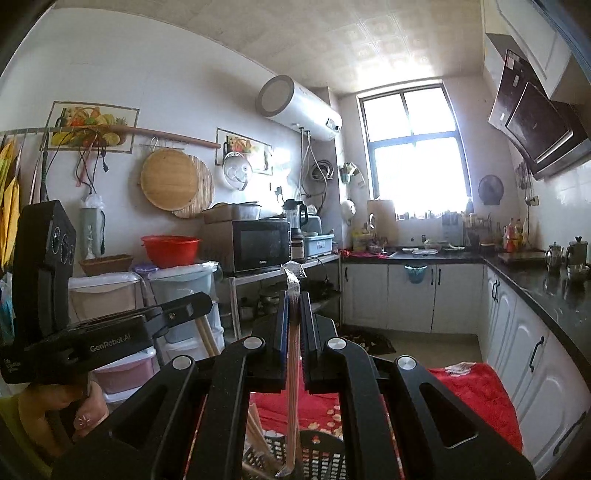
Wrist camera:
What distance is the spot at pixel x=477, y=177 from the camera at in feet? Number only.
5
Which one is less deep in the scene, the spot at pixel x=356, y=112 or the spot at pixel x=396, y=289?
spot at pixel x=396, y=289
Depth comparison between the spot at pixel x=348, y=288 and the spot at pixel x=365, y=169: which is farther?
spot at pixel x=365, y=169
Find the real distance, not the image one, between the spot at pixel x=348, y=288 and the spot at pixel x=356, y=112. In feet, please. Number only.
7
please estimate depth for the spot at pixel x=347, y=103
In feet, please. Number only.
8
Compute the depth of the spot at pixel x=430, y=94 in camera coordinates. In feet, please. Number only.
6
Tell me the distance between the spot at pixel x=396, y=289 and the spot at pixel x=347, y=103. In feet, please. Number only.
7
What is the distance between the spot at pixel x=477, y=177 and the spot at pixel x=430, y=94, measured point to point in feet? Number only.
4
